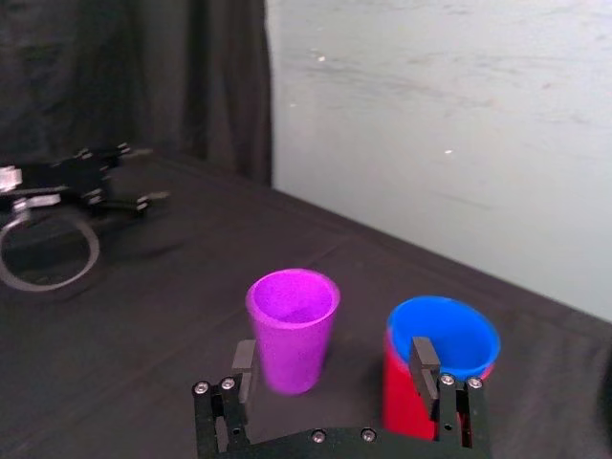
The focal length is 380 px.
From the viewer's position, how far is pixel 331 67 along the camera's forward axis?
32.09 inches

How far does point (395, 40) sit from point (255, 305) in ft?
2.084

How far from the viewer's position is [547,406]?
0.294 metres

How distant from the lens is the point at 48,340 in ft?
1.093

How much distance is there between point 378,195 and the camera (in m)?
0.856

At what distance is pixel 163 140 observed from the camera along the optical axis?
870 millimetres

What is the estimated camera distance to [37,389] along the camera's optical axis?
0.952 feet

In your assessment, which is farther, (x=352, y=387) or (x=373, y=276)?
(x=373, y=276)

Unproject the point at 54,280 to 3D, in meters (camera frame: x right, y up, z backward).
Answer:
(-0.278, -0.049, -0.407)

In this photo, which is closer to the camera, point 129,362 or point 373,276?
point 129,362

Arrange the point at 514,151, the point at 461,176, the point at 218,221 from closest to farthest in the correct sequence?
1. the point at 218,221
2. the point at 514,151
3. the point at 461,176

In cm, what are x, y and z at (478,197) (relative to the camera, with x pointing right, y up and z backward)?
(32.0, 7.2, -71.1)

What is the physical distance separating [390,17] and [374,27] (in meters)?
0.037

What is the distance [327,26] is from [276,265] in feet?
1.930

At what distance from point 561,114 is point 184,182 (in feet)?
2.050

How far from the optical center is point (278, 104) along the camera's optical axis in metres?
0.949

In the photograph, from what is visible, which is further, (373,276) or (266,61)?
(266,61)

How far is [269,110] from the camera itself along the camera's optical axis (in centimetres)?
92.3

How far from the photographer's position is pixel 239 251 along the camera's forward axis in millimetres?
474

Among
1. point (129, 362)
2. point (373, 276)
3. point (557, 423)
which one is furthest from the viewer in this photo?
point (373, 276)

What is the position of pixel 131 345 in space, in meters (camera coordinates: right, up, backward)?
(-0.158, -0.098, -0.332)

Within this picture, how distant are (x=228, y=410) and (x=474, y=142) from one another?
2.205ft

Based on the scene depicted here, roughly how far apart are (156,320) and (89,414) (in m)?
0.102
